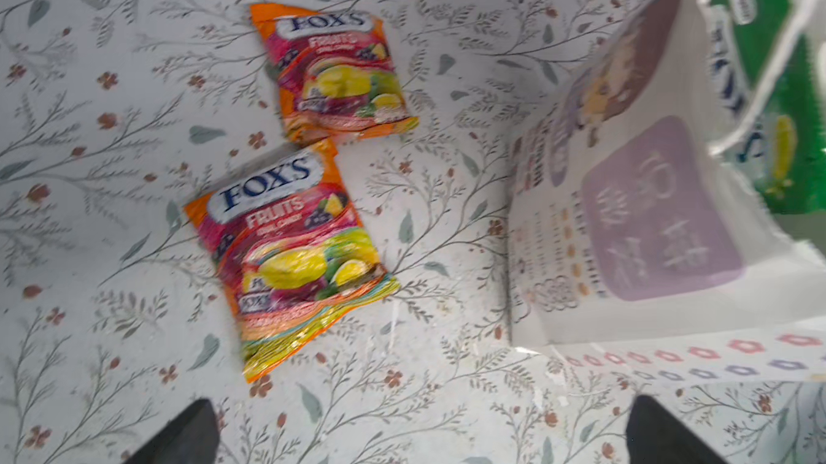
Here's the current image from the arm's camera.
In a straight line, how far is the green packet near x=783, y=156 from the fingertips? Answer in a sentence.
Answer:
The distance from the fingertips to the green packet near x=783, y=156 is 0.220 m.
